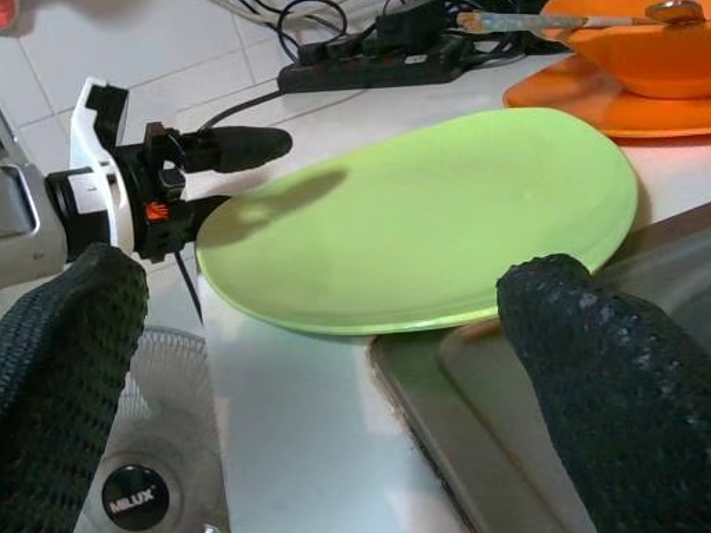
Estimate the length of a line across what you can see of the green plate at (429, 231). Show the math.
Actual span ≈ 20.1 cm
Endpoints: (226, 299), (629, 165)
Span in pixels = √((629 − 226)² + (299 − 165)²) = 425 px
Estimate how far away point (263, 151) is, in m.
0.34
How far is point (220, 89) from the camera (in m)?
0.77
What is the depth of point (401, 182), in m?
0.34
